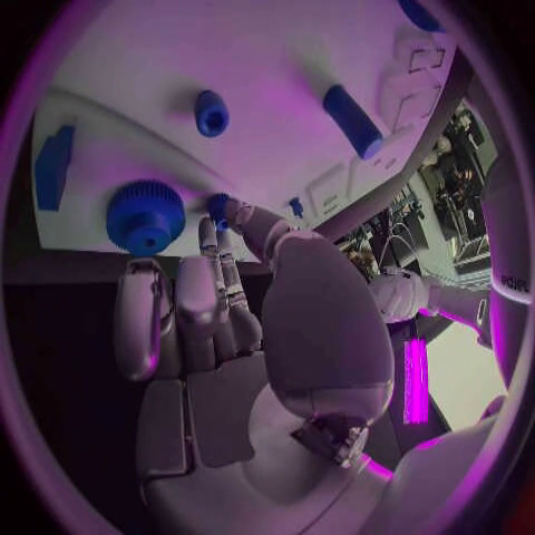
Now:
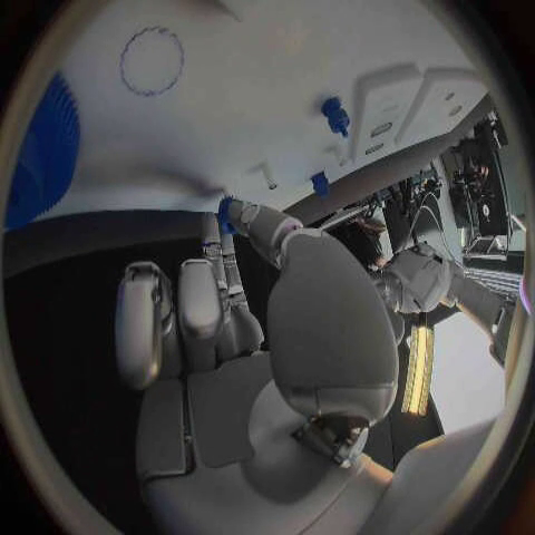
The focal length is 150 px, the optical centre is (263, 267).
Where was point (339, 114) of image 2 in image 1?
[296, 206]
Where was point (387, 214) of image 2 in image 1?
[373, 244]
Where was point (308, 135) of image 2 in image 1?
[282, 216]
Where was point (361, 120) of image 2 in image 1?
[313, 202]
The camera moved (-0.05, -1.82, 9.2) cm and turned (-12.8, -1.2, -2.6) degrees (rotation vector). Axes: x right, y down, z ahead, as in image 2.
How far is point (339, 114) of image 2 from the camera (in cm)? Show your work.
In image 1: (296, 206)
Lens distortion: too large to triangulate
Estimated depth ~ 7.2 cm
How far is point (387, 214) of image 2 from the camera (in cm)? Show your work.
In image 1: (373, 244)
Lens distortion: too large to triangulate
Estimated depth ~ 103.9 cm
